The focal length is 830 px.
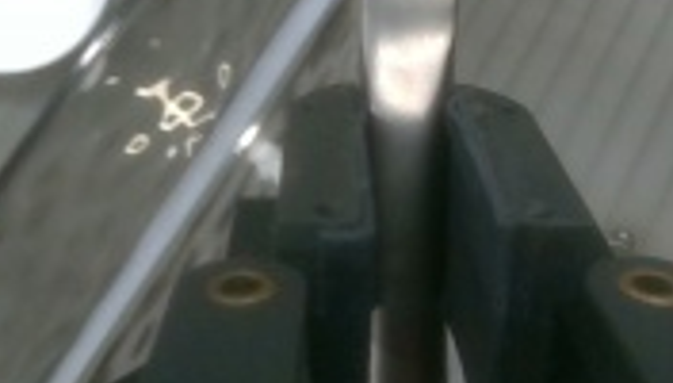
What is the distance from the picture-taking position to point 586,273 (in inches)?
2.88

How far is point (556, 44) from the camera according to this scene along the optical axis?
0.24 meters

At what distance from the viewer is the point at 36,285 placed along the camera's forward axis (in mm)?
198

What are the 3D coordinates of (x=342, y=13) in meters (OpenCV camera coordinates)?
(0.001, -0.038, 0.176)

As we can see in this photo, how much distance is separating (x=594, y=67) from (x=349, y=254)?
0.19 meters

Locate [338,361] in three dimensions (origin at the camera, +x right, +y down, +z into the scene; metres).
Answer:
(0.000, 0.015, 0.075)

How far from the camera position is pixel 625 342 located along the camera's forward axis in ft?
0.21

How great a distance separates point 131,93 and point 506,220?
13.8 centimetres

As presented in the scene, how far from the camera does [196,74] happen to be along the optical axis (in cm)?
21.8

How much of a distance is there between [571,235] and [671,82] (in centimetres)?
18.3

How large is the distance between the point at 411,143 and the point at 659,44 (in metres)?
0.17

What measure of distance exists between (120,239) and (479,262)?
162 millimetres

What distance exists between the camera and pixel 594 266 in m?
0.07

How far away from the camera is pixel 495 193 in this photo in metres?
0.08

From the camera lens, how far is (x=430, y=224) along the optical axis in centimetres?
9.4

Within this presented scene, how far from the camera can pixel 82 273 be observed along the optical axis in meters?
0.22

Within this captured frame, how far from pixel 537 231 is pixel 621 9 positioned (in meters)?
0.19

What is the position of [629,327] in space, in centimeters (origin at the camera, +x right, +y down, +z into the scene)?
(2.2, 1.0, 6.5)
